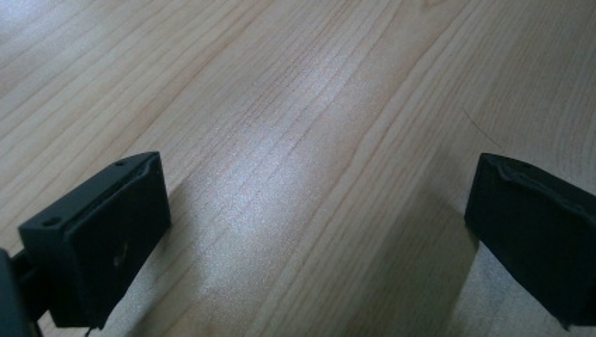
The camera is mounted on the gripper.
Operator: dist the surface at (412, 58) to the surface at (144, 299)?
A. 0.391 m B. 0.128 m C. 0.224 m
Robot: B
Operator: Out of the surface at (446, 68) and the surface at (169, 288), which is closer in?
A. the surface at (169, 288) B. the surface at (446, 68)
Robot: A
Operator: Could you tell me how far apart the surface at (446, 68) and the surface at (169, 288) really are?
A. 0.071 m B. 0.127 m
Robot: B
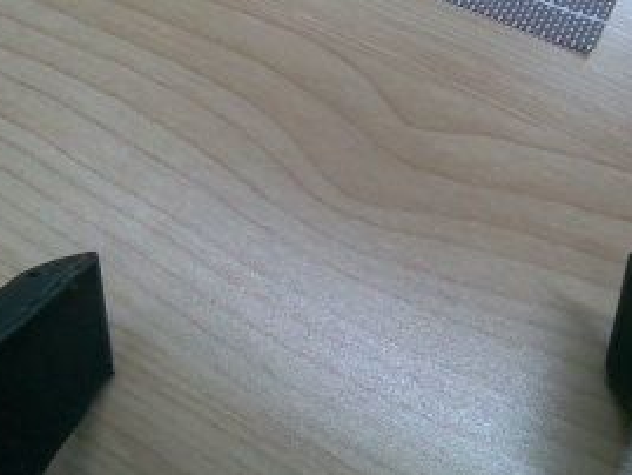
Operator: dist the surface at (503, 419) to the surface at (574, 50)?
A. 0.097 m B. 0.050 m
Robot: A
Operator: Out of the surface at (612, 90) and the surface at (254, 429), which is closer in?
A. the surface at (254, 429) B. the surface at (612, 90)
Robot: A
Operator: Could you tell me how far apart the surface at (489, 172) and the surface at (515, 419) really are?
A. 0.086 m B. 0.021 m C. 0.053 m D. 0.033 m
Robot: C
